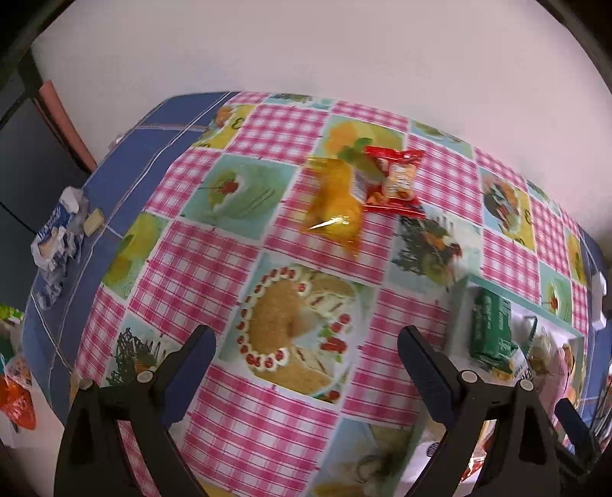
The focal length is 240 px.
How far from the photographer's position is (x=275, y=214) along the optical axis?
9.95 inches

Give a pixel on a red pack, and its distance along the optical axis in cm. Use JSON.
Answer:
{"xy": [396, 177], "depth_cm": 21.1}

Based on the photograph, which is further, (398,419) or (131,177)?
(131,177)

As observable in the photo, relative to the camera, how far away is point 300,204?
10.12 inches

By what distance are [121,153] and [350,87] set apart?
0.46m

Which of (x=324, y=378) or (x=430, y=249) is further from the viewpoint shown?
(x=430, y=249)

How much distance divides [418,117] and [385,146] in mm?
116

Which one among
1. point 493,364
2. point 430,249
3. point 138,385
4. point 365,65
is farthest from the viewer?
point 365,65

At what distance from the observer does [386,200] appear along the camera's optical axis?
236 millimetres

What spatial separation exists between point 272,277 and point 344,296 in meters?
0.07

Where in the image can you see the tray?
[464,317]

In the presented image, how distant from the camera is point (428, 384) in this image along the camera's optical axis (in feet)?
0.25

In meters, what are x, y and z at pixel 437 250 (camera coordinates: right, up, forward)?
(0.146, 0.013, 0.230)

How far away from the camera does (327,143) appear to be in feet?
0.96

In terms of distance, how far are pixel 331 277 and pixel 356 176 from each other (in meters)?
0.10

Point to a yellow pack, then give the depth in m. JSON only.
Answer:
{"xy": [337, 199], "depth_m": 0.202}

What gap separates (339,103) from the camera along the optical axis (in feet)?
1.07

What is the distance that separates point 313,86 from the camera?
32.9 centimetres

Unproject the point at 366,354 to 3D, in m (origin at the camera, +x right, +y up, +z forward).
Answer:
(0.054, -0.081, 0.192)

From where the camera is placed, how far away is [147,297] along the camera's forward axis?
21.6 cm
